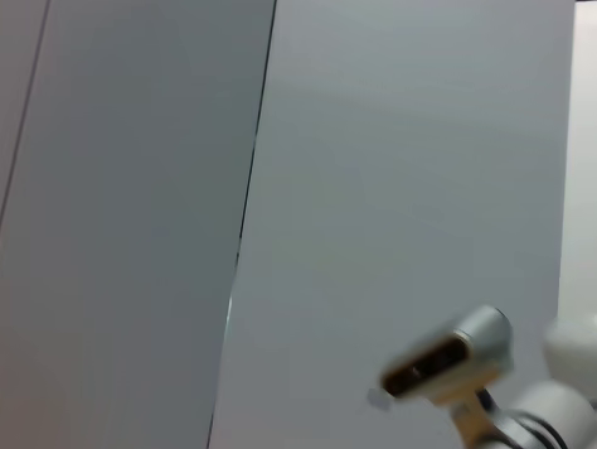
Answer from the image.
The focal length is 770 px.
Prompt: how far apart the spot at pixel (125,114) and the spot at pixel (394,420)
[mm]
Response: 471 millimeters

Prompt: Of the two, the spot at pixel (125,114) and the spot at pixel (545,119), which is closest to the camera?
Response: the spot at pixel (125,114)

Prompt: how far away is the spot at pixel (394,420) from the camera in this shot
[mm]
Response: 915 millimeters

